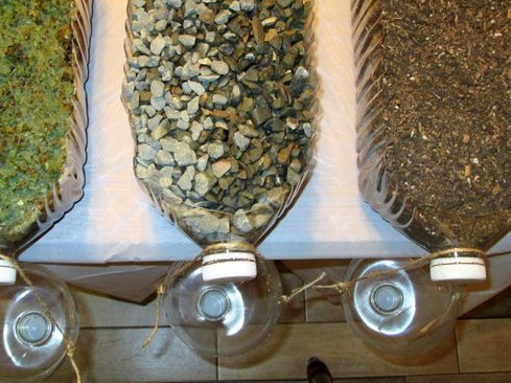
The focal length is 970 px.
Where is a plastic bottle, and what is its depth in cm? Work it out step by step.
Location: (399, 306)
Endpoints: (347, 290), (454, 323)
Size in the image = sqrt((454 - 347)^2 + (323 - 290)^2) = 112 px
Actual size ≈ 10.0 cm
Depth = focal length * actual size / size in the image = 970 * 10.0 / 112 = 86.6 cm
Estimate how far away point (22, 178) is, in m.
0.740
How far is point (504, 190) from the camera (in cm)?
75.7
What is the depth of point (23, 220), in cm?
73.8
